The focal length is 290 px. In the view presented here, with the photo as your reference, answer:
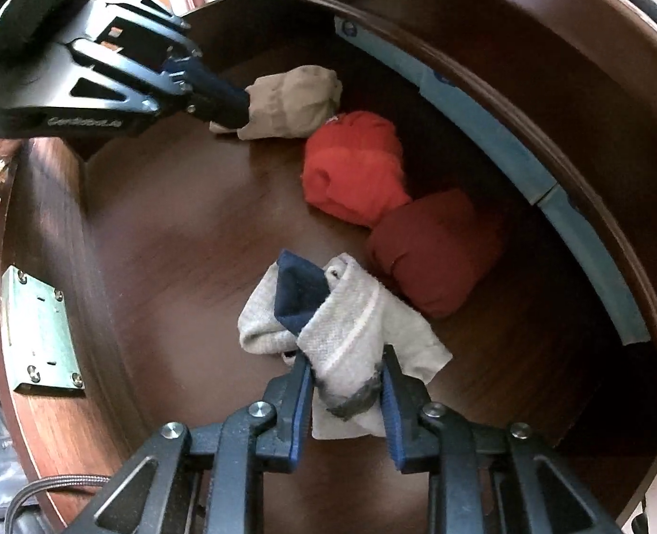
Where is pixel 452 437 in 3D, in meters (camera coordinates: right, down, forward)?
(0.031, 0.043, 0.060)

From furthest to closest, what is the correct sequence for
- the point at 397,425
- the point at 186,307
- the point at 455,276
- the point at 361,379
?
the point at 186,307, the point at 455,276, the point at 361,379, the point at 397,425

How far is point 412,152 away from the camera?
199 mm

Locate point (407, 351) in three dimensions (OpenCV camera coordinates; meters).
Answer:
(0.035, 0.037, 0.122)

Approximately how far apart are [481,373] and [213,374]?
16.3cm

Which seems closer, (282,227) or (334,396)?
(334,396)

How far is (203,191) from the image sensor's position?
0.211 metres

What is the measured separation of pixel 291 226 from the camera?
7.61 inches

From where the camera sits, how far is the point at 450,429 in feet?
0.209

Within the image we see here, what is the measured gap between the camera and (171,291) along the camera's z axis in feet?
0.606

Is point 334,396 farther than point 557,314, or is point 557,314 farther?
point 557,314

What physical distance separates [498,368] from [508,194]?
0.125 meters

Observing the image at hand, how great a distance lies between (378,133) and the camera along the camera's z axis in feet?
0.558

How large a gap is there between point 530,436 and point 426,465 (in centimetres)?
3.2

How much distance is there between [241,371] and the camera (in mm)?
164

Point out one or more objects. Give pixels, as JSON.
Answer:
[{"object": "grey underwear", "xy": [353, 340]}]

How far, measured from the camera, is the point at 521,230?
175mm
